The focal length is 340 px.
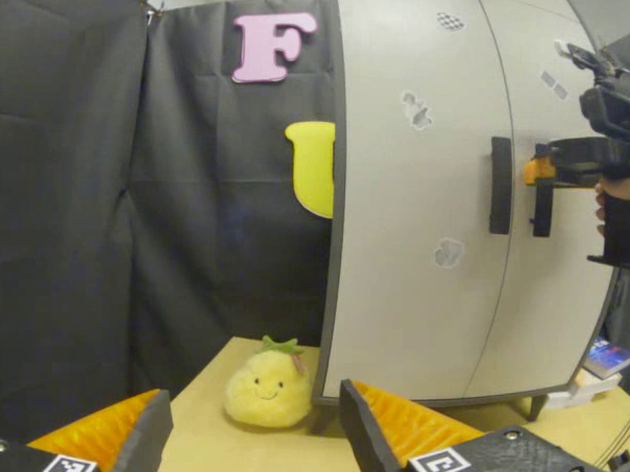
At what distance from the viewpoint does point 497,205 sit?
1.330 ft

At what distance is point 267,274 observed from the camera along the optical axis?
102.9 centimetres

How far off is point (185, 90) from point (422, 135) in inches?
34.08

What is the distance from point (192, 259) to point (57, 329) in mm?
488

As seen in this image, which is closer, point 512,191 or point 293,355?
point 512,191

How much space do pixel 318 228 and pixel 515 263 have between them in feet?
2.019

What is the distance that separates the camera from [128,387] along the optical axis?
2.818 feet

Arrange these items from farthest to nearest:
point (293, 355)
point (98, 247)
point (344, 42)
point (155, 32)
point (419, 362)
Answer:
point (155, 32)
point (98, 247)
point (293, 355)
point (419, 362)
point (344, 42)

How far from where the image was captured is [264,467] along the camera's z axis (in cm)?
45.5

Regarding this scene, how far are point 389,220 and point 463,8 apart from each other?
0.427m

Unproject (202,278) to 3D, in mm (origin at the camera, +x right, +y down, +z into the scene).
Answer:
(-358, 160, 1025)

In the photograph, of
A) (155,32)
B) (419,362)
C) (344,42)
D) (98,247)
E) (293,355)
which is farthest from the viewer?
(155,32)

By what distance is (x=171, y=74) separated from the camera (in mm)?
930

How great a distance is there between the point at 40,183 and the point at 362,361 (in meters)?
0.838

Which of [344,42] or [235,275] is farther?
[235,275]

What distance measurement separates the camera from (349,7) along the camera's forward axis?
0.412 metres

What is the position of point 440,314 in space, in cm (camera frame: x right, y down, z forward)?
(19.7, 13.5, 47.8)

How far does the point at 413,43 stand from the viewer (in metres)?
0.412

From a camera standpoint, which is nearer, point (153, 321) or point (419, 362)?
point (419, 362)

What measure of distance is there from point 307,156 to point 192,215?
0.402 m

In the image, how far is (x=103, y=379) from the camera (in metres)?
0.758

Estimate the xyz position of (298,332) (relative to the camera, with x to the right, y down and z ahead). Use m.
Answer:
(-0.044, 0.362, 1.058)

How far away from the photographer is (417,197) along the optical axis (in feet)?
1.487
